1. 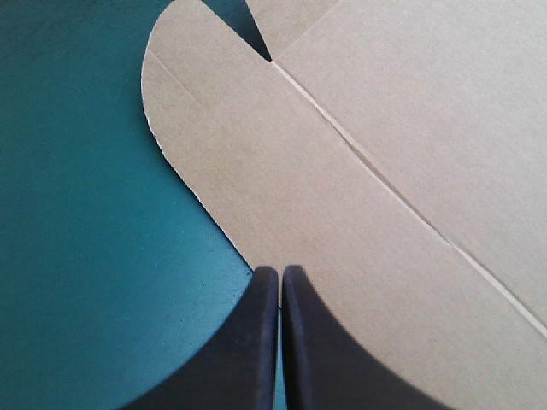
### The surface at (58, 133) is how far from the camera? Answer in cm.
30.2

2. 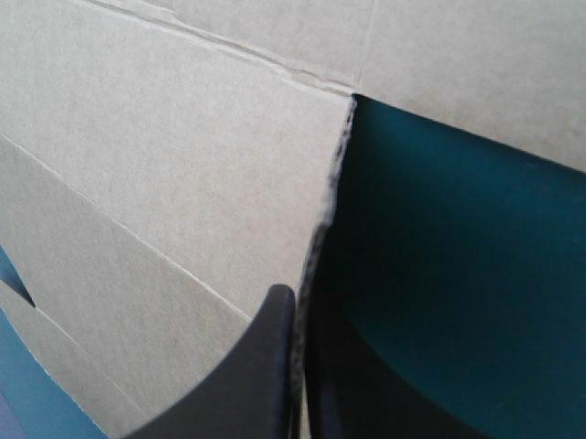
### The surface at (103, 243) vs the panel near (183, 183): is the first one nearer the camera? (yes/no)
No.

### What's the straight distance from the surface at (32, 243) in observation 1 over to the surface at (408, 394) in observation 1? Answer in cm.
26.3

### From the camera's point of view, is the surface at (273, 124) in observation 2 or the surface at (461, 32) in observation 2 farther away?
surface at (273, 124) in observation 2

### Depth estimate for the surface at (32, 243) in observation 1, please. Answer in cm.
26.5

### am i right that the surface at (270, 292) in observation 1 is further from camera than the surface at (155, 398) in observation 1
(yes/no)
Yes.

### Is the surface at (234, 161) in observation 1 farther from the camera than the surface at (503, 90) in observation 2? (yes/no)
Yes.

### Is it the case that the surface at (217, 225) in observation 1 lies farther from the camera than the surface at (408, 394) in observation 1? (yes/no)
Yes.

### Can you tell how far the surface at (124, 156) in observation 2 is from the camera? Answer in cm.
23.5

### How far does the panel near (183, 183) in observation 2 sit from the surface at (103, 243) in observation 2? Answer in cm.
10.4

